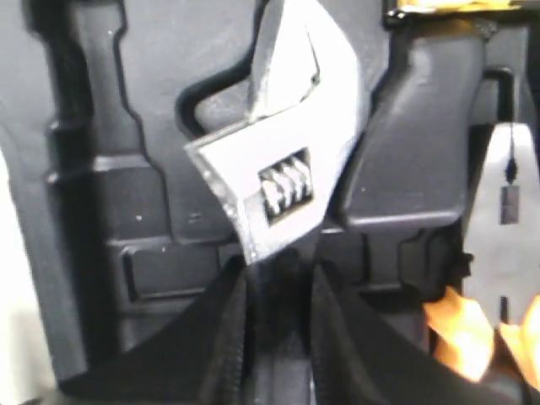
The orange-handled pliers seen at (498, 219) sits 11.7 centimeters from the camera.
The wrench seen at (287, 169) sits 9.7 centimeters from the camera.
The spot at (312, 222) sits 10.4 centimeters from the camera.
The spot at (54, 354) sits 11.6 centimeters from the camera.
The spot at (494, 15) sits 10.6 centimeters from the camera.
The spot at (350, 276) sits 12.6 centimeters from the camera.
